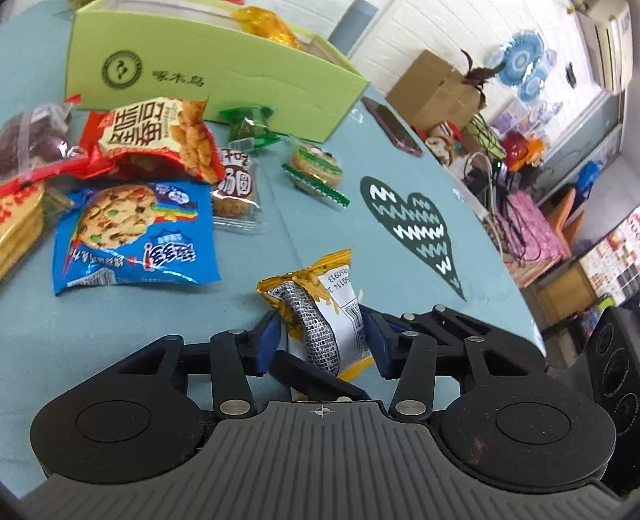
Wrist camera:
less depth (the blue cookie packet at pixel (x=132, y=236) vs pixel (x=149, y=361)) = pixel (x=149, y=361)
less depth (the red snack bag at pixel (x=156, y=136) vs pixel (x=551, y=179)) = red snack bag at pixel (x=156, y=136)
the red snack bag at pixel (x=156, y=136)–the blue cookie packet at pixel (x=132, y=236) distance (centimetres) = 6.9
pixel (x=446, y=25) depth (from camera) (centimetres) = 69.9
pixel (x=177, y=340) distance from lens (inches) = 3.5
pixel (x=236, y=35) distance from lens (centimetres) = 18.1
